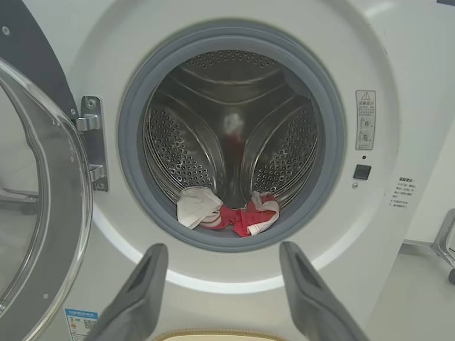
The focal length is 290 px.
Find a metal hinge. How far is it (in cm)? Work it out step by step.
Position in the image: (89, 123)
Edge pixels: (86, 96), (96, 190)
Size in pixels = sqrt((96 - 86)**2 + (190 - 96)**2) = 95 px
Real size ~ 11.6 cm
Depth = focal length * real size / size in pixels = 290 * 11.6 / 95 = 35.4 cm
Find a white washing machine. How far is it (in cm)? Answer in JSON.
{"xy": [336, 132], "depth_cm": 33.3}
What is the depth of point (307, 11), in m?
0.281
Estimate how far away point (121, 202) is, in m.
0.386
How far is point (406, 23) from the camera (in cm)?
27.5
